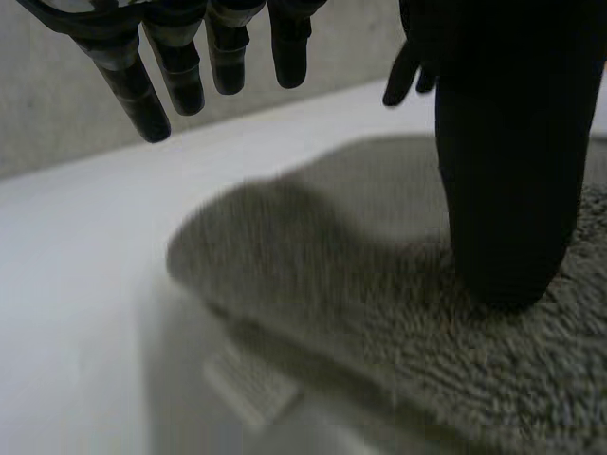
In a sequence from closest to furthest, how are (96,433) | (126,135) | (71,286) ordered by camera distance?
(96,433), (71,286), (126,135)

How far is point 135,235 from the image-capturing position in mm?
379

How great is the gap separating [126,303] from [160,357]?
68mm

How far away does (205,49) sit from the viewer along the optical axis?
0.624 meters

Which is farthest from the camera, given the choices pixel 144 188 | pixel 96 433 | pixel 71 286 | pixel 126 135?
pixel 126 135

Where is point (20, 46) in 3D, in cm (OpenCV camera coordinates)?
(-40.1, -26.0, 52.2)

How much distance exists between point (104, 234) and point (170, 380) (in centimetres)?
20.2

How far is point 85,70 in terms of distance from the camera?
0.565 m

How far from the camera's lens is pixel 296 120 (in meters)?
0.627

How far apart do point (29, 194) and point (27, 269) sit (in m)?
0.203

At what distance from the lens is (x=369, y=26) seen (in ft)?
2.425

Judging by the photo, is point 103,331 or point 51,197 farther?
point 51,197

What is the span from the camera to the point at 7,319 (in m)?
0.301

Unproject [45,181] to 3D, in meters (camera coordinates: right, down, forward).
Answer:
(-0.376, -0.072, 0.536)

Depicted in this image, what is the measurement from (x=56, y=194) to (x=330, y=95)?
511 mm

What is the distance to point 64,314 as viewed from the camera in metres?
0.303

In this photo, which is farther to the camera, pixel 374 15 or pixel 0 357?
pixel 374 15

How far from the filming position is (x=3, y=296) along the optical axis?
0.321 meters

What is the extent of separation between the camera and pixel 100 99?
587mm

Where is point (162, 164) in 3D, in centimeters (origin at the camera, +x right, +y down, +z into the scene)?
(-20.0, -9.4, 52.5)

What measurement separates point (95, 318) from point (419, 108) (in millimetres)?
547

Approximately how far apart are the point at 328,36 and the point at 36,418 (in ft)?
2.361

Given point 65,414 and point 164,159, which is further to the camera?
point 164,159
